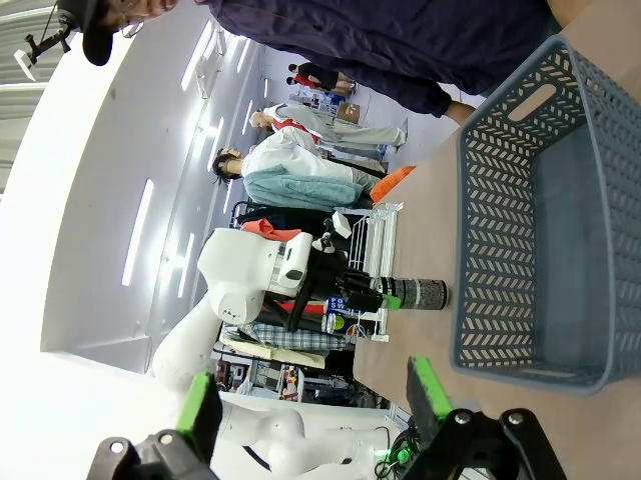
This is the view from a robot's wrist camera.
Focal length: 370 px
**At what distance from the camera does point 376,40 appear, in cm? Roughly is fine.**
57

